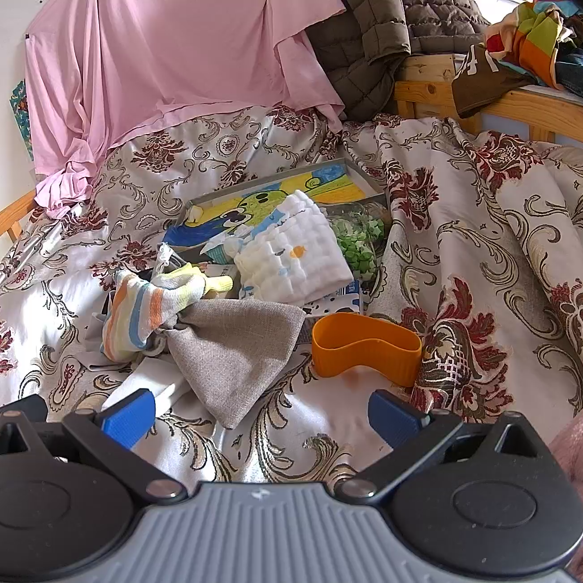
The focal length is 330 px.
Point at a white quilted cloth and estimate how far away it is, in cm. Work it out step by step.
Pixel: (291, 260)
Edges: (240, 274), (333, 233)
Apparent size = √((333 − 240)² + (274 − 233)²) = 102 px
True size ≈ 10.9 cm
Distance from the camera = focal length × true size ÷ apparent size = 330 × 10.9 ÷ 102 = 35.3 cm
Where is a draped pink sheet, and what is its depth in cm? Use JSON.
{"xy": [114, 71], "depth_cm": 90.2}
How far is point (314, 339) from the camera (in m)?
0.272
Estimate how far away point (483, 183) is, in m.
0.354
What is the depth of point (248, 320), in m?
0.283
